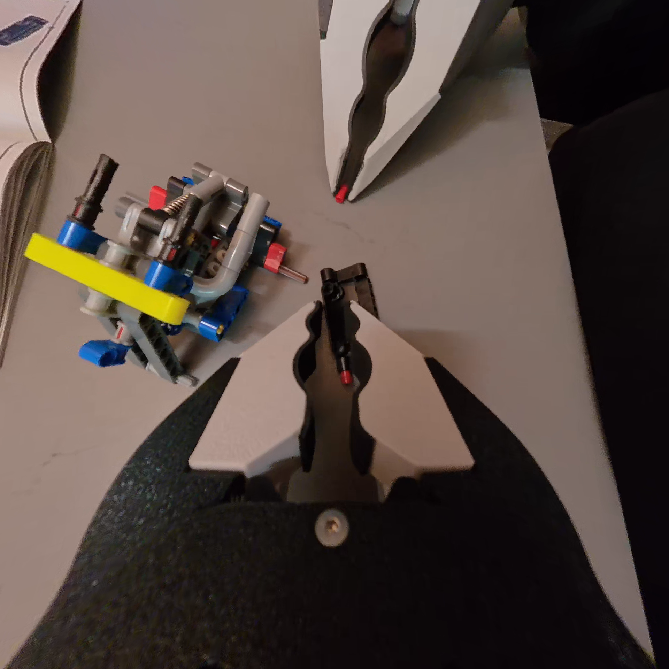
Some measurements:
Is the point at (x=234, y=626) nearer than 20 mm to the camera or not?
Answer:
no
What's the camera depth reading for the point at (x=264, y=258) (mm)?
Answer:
150 mm
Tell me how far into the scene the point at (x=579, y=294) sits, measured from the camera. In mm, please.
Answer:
165 mm
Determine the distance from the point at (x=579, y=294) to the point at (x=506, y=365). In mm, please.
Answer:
66 mm
